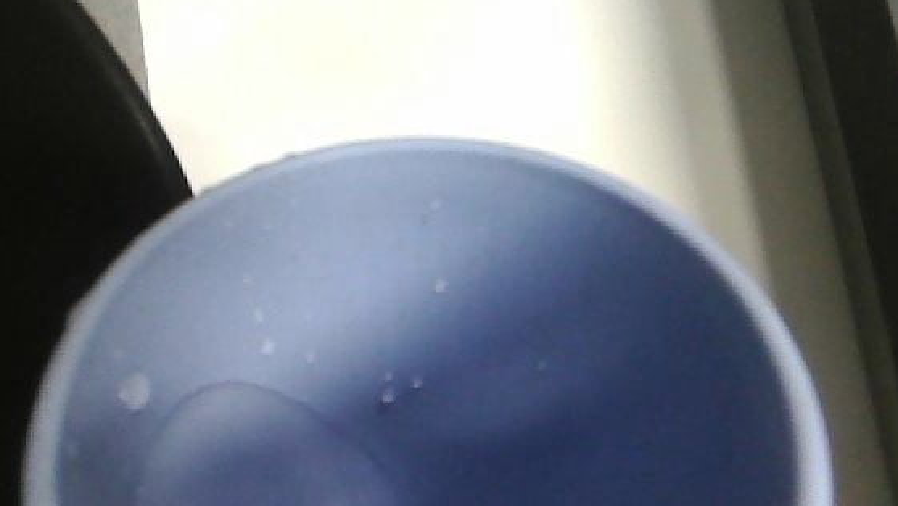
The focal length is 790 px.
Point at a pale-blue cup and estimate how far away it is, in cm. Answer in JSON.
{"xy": [424, 427], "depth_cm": 13.2}
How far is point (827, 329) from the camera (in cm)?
31.8
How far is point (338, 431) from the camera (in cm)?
12.8
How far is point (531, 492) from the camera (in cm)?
12.4
